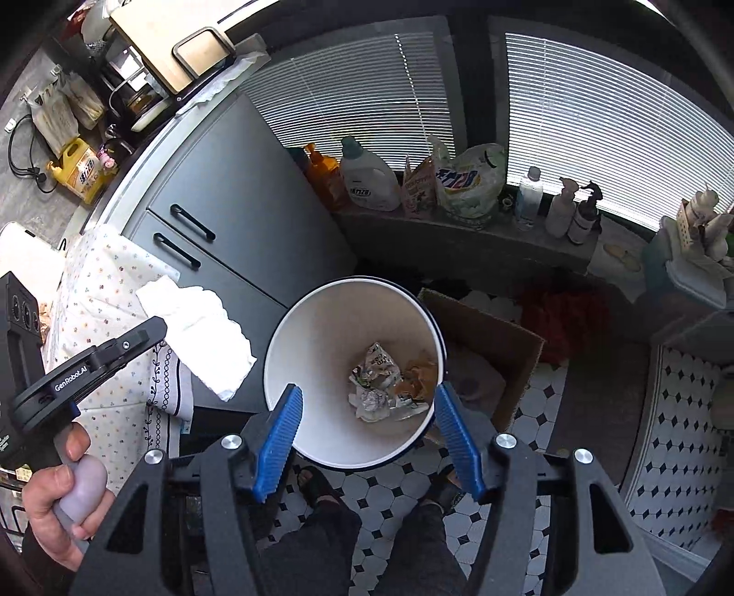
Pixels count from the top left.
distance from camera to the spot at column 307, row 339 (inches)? Maybe 16.7 in.
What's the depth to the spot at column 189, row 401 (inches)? About 18.0 in from the camera.
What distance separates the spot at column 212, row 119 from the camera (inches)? Close to 15.5 in.
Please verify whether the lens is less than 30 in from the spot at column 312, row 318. Yes.
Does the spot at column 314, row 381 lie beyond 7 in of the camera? Yes.
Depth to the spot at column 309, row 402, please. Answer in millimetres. That's 426 mm.
